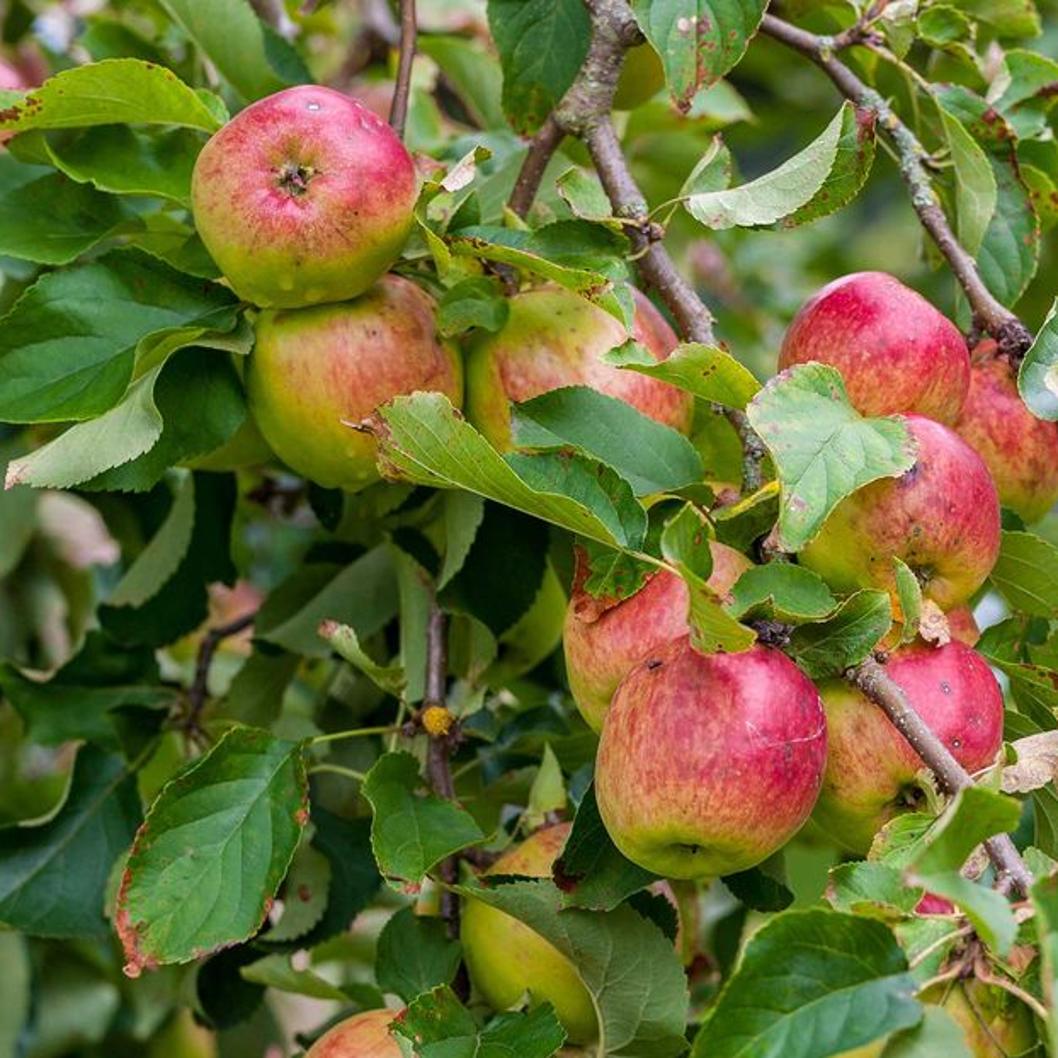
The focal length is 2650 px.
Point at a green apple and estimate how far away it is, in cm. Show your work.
Pixel: (526, 948)
Edges: (504, 854), (570, 1040)
Apparent size = sqrt((570 - 504)**2 + (1040 - 854)**2) = 197 px
True size ~ 5.7 cm
Depth = focal length * true size / apparent size = 2650 * 5.7 / 197 = 76.7 cm
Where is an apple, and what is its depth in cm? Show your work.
Pixel: (710, 759)
Edges: (623, 853), (795, 660)
Apparent size = sqrt((795 - 623)**2 + (853 - 660)**2) = 259 px
True size ~ 6.8 cm
Depth = focal length * true size / apparent size = 2650 * 6.8 / 259 = 69.6 cm
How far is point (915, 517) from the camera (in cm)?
71.7
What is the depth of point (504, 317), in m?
0.775
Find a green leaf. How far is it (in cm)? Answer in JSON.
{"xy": [75, 102], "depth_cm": 77.7}
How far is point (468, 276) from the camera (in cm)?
77.2
